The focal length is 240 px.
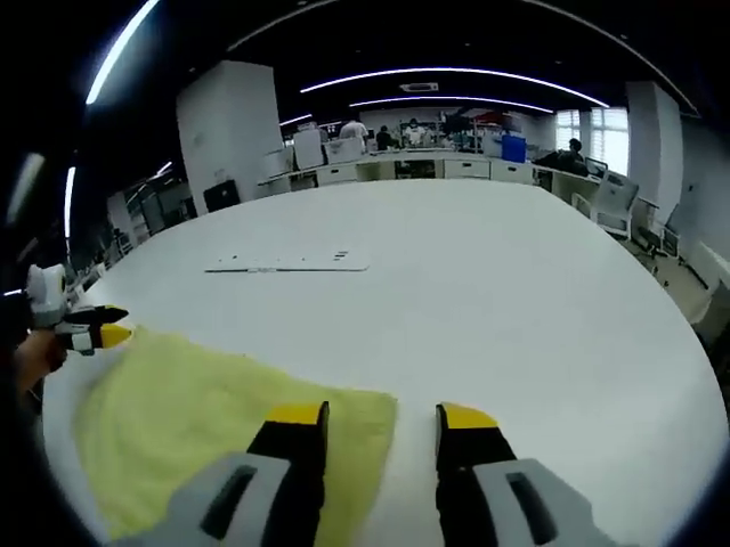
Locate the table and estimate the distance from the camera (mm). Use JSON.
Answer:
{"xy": [513, 296], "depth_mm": 195}

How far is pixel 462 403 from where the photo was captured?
0.403 feet

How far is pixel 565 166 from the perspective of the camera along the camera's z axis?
4.908 ft

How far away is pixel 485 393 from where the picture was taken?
0.12 meters

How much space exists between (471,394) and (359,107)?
20.893ft

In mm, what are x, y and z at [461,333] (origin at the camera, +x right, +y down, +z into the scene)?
(63, 31, 170)

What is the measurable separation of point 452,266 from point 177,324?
0.34m

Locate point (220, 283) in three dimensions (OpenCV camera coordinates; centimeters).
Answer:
(-22.2, -1.3, 29.0)

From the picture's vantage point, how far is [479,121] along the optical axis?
426.5 centimetres

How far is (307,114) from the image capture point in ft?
14.81

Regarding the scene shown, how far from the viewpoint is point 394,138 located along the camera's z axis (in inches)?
193.84

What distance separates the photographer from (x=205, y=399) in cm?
13.0

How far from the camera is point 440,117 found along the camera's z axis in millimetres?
4471

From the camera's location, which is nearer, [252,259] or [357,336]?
[357,336]

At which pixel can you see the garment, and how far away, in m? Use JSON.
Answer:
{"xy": [194, 433], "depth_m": 0.105}

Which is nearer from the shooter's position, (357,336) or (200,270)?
(357,336)

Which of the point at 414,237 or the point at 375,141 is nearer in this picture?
the point at 414,237

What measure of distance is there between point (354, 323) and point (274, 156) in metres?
2.46

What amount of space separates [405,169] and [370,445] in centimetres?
476.9

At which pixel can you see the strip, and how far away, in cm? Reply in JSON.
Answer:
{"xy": [285, 266], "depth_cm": 29.8}
